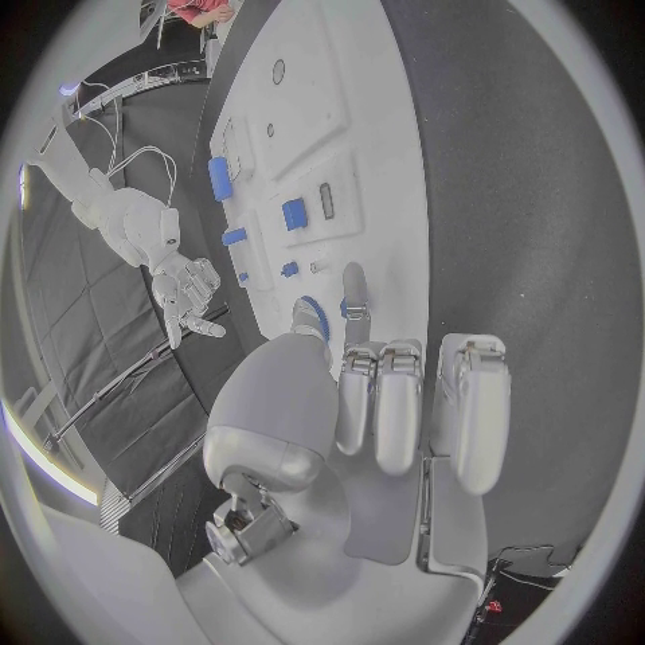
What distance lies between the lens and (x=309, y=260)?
0.199 meters

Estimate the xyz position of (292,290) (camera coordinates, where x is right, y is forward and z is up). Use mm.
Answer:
(-45, 255, 38)

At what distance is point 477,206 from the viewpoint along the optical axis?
0.075 metres

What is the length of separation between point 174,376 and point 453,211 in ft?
4.565

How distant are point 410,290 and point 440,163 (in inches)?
2.90

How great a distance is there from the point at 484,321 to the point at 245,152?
29.3 cm

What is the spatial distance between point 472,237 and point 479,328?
50 millimetres

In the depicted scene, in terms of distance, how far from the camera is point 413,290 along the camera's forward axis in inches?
4.89

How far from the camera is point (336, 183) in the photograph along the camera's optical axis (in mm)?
126

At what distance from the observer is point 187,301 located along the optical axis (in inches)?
10.60

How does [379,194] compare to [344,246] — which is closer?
[379,194]

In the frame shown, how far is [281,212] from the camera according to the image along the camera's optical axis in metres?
0.188

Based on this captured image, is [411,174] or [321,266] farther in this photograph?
[321,266]

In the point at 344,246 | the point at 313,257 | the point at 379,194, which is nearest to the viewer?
the point at 379,194

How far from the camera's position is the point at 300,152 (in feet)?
0.443

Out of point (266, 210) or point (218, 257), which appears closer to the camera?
point (266, 210)

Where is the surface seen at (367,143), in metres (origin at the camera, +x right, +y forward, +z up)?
(0.030, 0.101, 0.100)

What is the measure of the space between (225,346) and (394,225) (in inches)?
49.75

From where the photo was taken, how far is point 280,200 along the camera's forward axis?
18.1 cm

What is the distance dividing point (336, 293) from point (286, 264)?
0.088 metres

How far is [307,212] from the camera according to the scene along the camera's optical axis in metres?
0.161

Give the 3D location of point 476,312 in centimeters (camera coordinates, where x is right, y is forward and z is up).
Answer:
(10.2, 9.7, 0.6)

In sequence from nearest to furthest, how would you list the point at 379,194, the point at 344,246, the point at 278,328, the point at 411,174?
the point at 411,174 < the point at 379,194 < the point at 344,246 < the point at 278,328
